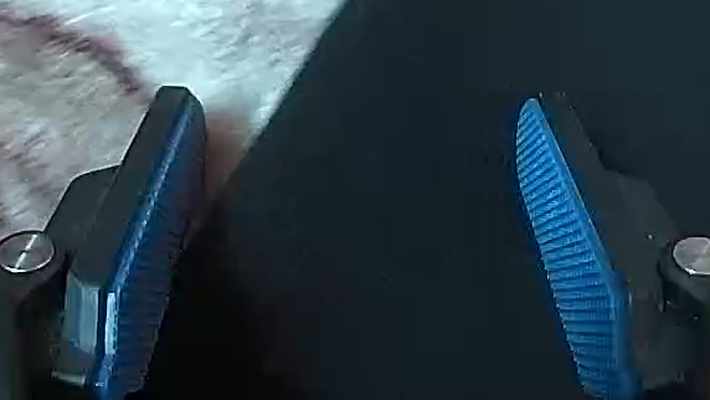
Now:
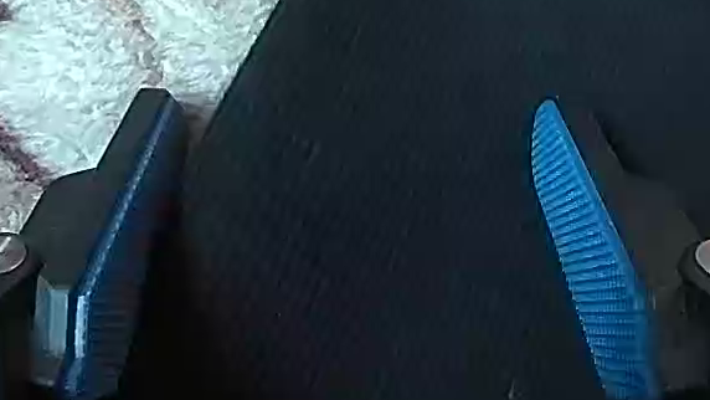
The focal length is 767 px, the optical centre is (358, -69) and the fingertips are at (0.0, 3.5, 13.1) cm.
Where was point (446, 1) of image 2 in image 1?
out of view
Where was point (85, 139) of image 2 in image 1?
[186, 55]
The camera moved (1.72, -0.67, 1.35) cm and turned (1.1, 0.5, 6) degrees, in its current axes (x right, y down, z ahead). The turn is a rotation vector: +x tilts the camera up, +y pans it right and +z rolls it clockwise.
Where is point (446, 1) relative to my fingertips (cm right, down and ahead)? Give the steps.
In image 1: out of view, so can't triangulate
Depth ≈ 12.8 cm
Right of the camera = (x − centre x) × depth ÷ focal length = (446 − 358) × 12.8 ÷ 767 = 1.5 cm
Down from the camera = (y − centre y) × depth ÷ focal length = (1 − (-69)) × 12.8 ÷ 767 = 1.2 cm
From the fingertips = (right, down, depth) − fingertips = (1.5, 1.2, 12.8) − (0.0, 3.5, 13.1) = (1.5, -2.3, -0.3) cm
Would the fingertips close on that exact spot? no
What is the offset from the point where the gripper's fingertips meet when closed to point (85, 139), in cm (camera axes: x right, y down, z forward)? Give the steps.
In image 1: (186, 55)
Lens distortion: too large to triangulate
Depth ≈ 12.0 cm
Right of the camera ≈ -4.6 cm
Down from the camera ≈ 3.5 cm
From the fingertips = (right, down, depth) − fingertips = (-4.6, 3.5, 12.0) − (0.0, 3.5, 13.1) = (-4.6, 0.0, -1.1) cm
Would the fingertips close on that exact spot? maybe
